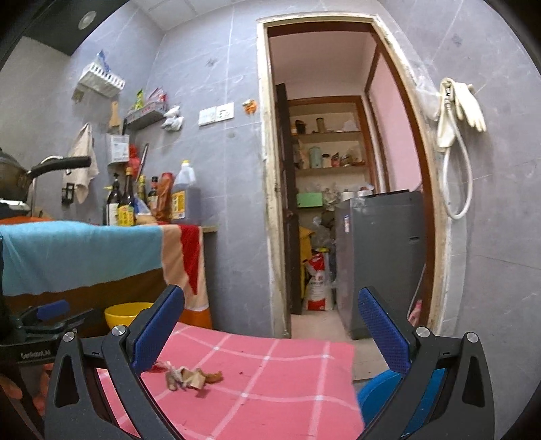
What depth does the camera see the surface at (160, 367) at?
about 26.1 centimeters

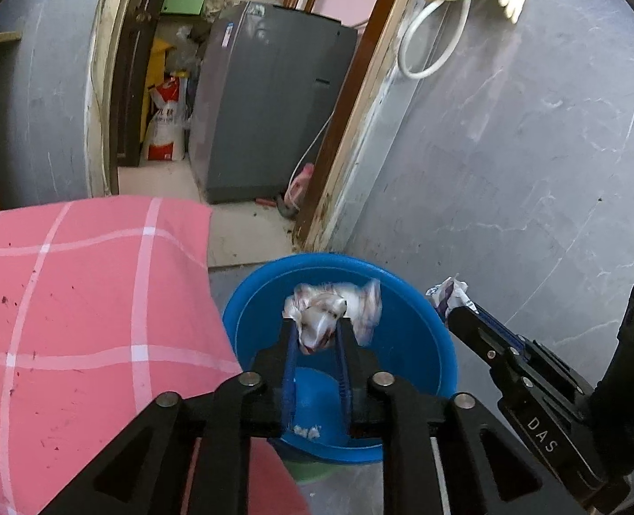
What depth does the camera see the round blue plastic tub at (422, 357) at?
about 31.3 centimeters

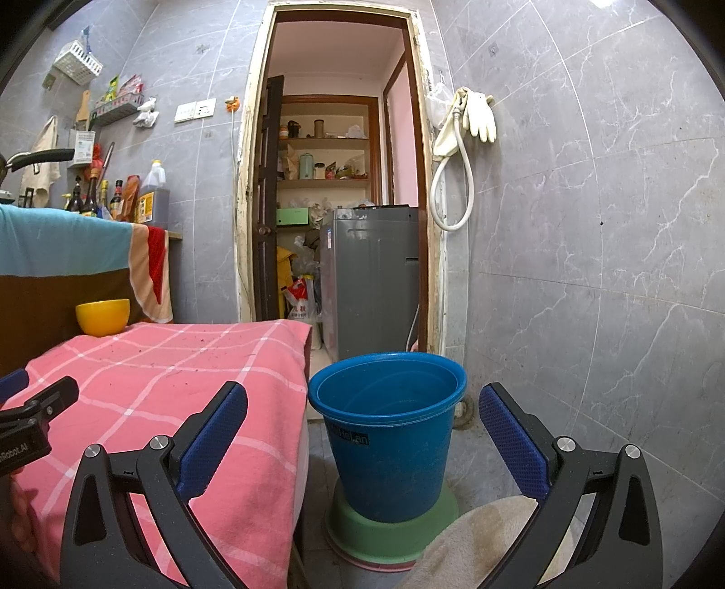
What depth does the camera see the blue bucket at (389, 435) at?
about 34.0 centimeters

